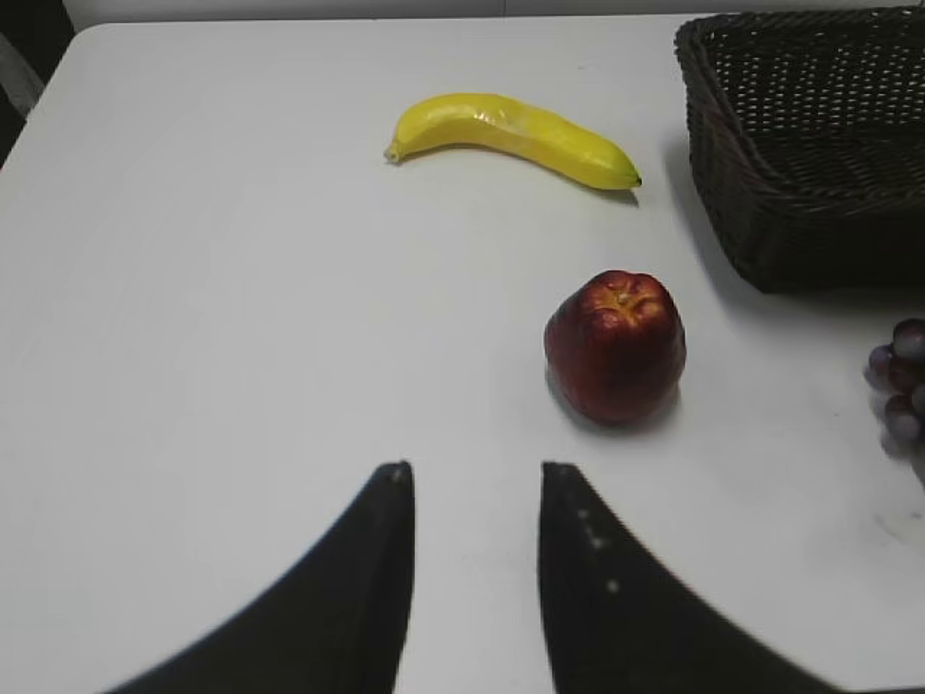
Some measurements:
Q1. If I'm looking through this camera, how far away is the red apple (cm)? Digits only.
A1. 33.3

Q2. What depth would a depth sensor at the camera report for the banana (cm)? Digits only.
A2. 50.7

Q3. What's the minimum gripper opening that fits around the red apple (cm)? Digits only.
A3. 7.3

